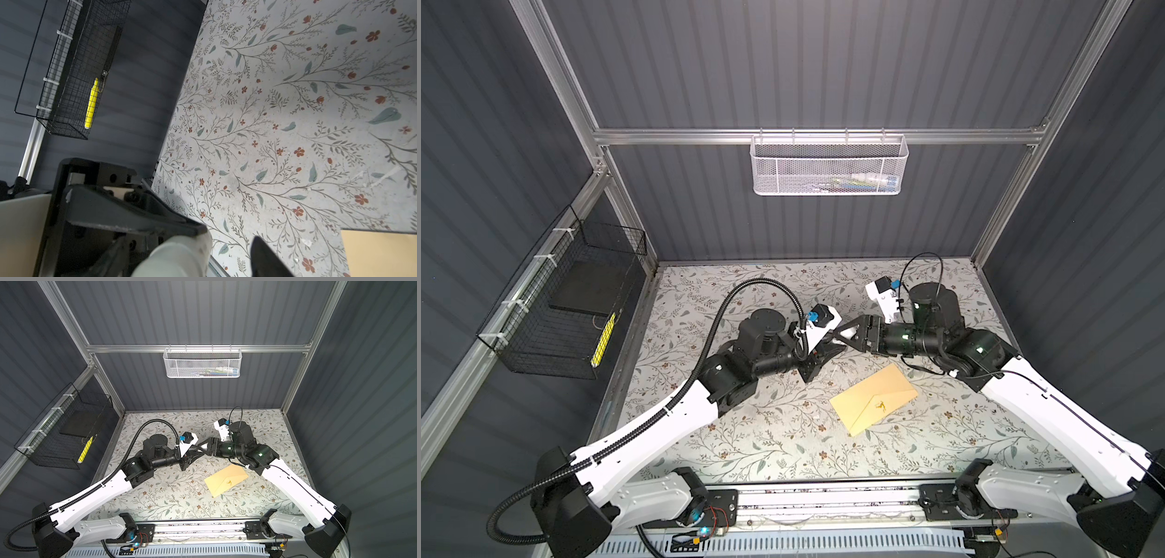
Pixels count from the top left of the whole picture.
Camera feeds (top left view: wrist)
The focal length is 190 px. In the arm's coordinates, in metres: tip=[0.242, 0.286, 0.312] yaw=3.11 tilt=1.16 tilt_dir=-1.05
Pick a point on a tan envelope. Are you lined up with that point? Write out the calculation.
Tan envelope: pixel (408, 269)
Going straight down, the gripper lands at: (201, 246)
Error right in the picture ≈ 0.045 m
Error up in the picture ≈ -0.034 m
Picture right, in the arm's axes = (cos(yaw), sin(yaw)) = (cos(3.11), sin(3.11)) = (-1.000, 0.032)
Picture up, in the arm's axes = (-sin(yaw), cos(yaw)) = (-0.032, -1.000)
Move = error right × picture right + error up × picture up = 0.045 × (-1.000, 0.032) + (-0.034) × (-0.032, -1.000) = (-0.044, 0.035) m
New position = tip + move = (0.242, 0.286) + (-0.044, 0.035) = (0.198, 0.321) m
Length of the move = √((-0.044)² + 0.035²) = 0.056 m
Lined up (within 0.02 m)? 0.056 ≥ 0.02, so no
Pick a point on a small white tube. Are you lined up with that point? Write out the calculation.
Small white tube: pixel (168, 273)
Going straight down, the gripper lands at: (201, 246)
Error right in the picture ≈ 0.021 m, after correcting for the viewing angle (in raw pixels, the point is left of the landing spot)
Error up in the picture ≈ -0.005 m
Picture right, in the arm's axes = (cos(yaw), sin(yaw)) = (cos(3.11), sin(3.11)) = (-1.000, 0.032)
Picture up, in the arm's axes = (-sin(yaw), cos(yaw)) = (-0.032, -1.000)
Move = error right × picture right + error up × picture up = 0.021 × (-1.000, 0.032) + (-0.005) × (-0.032, -1.000) = (-0.021, 0.006) m
New position = tip + move = (0.242, 0.286) + (-0.021, 0.006) = (0.221, 0.292) m
Length of the move = √((-0.021)² + 0.006²) = 0.022 m
Lined up (within 0.02 m)? 0.022 ≥ 0.02, so no
